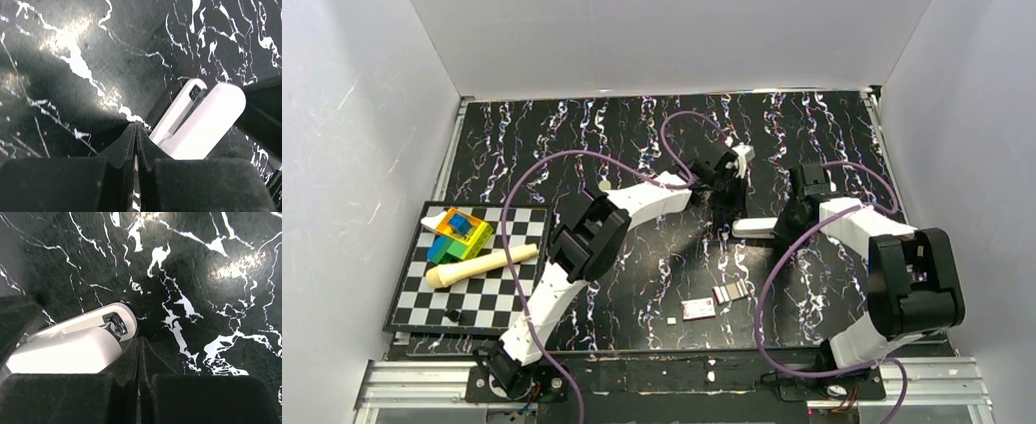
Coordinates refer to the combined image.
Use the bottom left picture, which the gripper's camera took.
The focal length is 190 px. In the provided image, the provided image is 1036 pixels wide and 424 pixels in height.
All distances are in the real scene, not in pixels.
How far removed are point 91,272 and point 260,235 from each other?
107 millimetres

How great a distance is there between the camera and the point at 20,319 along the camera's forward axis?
0.143 meters

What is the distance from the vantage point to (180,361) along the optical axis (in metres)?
0.156

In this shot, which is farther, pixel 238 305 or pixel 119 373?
pixel 238 305

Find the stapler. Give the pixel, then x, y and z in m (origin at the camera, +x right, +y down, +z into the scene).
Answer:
[68, 346], at (-0.043, 0.017, 0.112)

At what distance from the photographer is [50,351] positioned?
119mm

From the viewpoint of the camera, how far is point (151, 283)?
0.129 meters

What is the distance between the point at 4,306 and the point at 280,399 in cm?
22.2

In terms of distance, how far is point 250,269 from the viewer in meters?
0.112

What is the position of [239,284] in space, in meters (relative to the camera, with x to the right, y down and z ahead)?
(0.061, -0.021, 0.117)

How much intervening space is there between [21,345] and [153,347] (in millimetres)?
102

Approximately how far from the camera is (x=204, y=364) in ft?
0.500

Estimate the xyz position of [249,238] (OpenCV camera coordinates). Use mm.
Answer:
(60, -44, 105)

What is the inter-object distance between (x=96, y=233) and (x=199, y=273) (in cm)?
7.0

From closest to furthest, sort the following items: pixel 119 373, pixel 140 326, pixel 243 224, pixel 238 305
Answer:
pixel 119 373
pixel 243 224
pixel 238 305
pixel 140 326

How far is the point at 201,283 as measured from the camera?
0.122m

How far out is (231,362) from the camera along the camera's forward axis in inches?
5.76

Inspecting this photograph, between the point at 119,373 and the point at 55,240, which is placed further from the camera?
the point at 55,240
